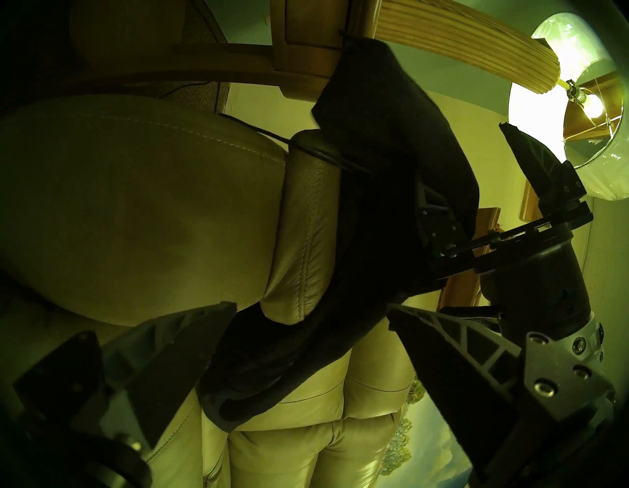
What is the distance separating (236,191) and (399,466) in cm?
206.4

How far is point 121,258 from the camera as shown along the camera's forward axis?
0.121 metres

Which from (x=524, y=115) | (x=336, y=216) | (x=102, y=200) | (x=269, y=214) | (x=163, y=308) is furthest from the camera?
(x=524, y=115)

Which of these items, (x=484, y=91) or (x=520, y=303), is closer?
(x=520, y=303)

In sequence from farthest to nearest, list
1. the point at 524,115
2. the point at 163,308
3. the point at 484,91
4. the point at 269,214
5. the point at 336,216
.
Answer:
the point at 484,91, the point at 524,115, the point at 336,216, the point at 269,214, the point at 163,308

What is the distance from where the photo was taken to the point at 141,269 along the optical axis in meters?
0.127

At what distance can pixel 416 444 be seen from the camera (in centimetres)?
133.2

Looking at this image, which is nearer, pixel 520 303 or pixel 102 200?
pixel 102 200

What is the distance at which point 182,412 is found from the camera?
23.6 cm

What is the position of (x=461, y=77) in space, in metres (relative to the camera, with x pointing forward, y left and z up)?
(0.988, -0.714, 0.790)

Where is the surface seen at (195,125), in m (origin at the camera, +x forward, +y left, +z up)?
(0.126, 0.066, 0.066)

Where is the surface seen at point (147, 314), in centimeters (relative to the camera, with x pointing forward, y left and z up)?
(13.6, 10.3, -4.4)

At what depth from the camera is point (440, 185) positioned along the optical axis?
0.607 feet

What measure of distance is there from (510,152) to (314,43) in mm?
1499

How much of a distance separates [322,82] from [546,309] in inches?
15.09

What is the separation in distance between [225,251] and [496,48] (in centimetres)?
59.9

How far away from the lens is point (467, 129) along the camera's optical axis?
1.204 meters

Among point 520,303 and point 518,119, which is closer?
point 520,303

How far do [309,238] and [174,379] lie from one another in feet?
0.477

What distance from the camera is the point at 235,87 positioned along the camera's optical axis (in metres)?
1.180

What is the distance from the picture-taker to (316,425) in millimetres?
757

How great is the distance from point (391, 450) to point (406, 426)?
218 mm

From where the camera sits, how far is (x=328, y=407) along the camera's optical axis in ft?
2.412
